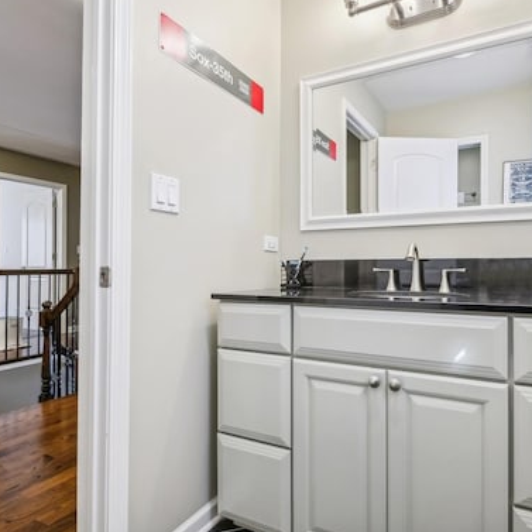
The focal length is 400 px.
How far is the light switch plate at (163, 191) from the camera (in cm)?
130.3
